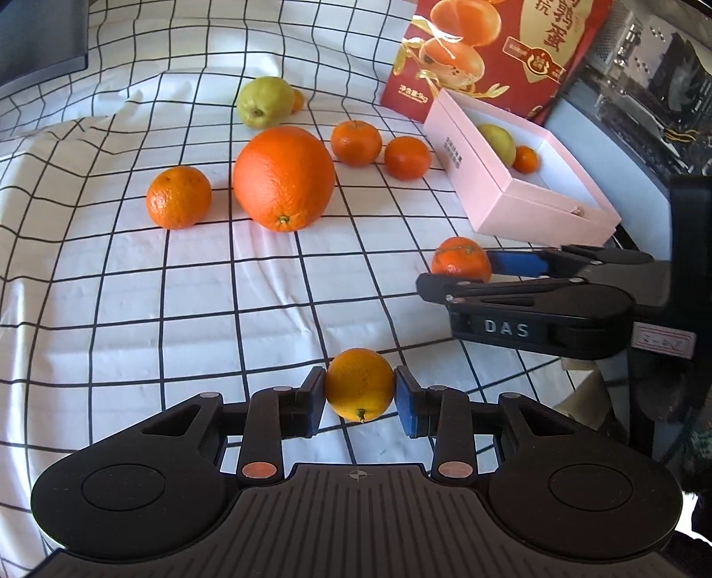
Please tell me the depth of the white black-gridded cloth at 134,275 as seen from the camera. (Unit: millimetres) 185
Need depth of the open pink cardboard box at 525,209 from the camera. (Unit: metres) 0.273
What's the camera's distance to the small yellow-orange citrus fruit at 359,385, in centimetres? 13.1
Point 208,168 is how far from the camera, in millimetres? 259
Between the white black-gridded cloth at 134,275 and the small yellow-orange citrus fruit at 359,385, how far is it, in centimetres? 16.5
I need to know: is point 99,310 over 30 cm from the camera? Nope
